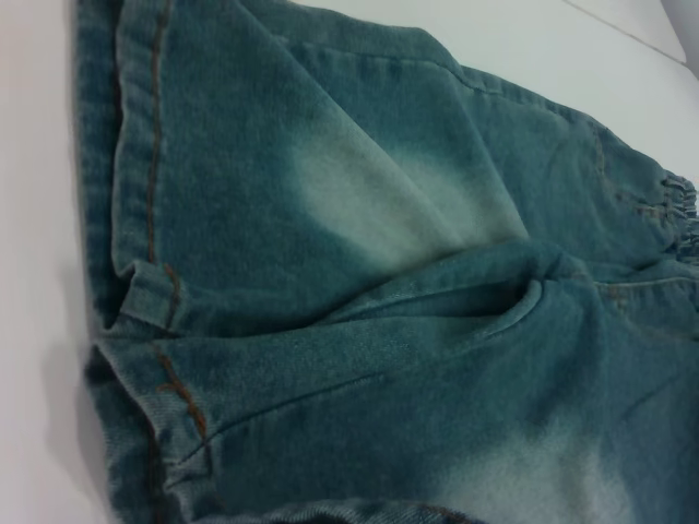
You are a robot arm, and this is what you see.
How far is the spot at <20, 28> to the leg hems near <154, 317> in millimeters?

114 mm

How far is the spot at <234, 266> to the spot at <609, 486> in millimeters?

234 mm

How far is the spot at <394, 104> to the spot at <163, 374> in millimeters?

215 mm

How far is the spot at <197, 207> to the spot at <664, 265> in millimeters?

349 mm

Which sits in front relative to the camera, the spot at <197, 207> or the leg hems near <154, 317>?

The leg hems near <154, 317>

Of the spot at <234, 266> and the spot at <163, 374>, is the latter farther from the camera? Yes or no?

No

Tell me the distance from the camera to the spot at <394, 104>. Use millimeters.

359 mm

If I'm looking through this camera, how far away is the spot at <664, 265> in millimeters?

462 mm

